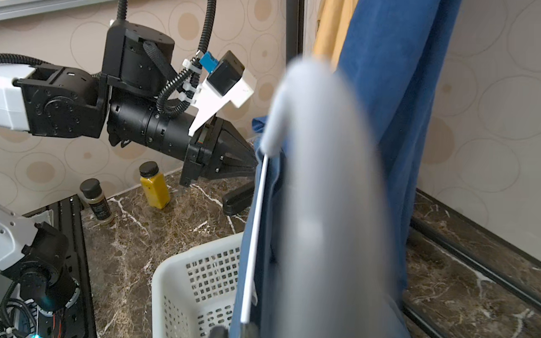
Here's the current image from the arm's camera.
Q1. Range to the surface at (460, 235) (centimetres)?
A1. 59.4 cm.

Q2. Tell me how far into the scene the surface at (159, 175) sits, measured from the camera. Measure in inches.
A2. 24.4 in.

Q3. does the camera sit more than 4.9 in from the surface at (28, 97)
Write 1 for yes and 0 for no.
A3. 1

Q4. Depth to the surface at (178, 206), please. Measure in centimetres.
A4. 66.2 cm.

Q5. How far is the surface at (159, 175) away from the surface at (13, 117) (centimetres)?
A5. 36.3 cm.

